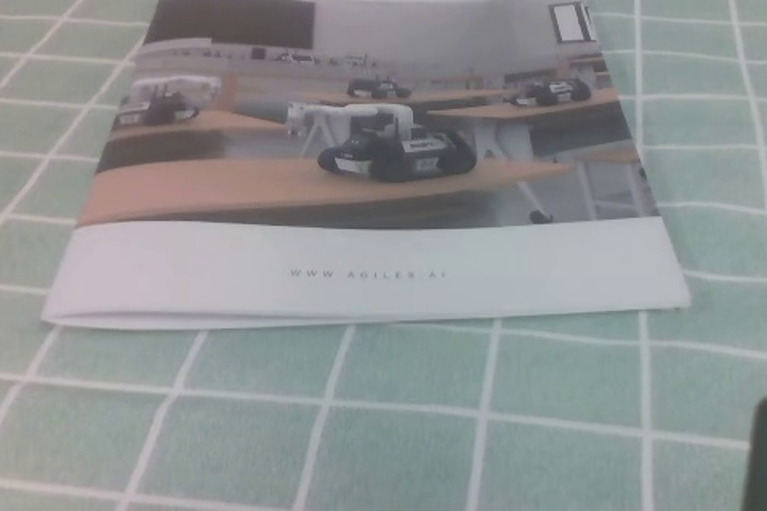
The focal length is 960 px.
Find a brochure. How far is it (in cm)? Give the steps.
Location: (349, 141)
Edge pixels: (109, 139), (631, 139)
Apparent size = 631 - 109 = 522 px
True size: about 21.1 cm
Distance = focal length * true size / apparent size = 960 * 21.1 / 522 = 38.8 cm
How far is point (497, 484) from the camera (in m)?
0.271
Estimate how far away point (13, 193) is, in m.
0.382
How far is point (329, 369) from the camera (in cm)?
30.6
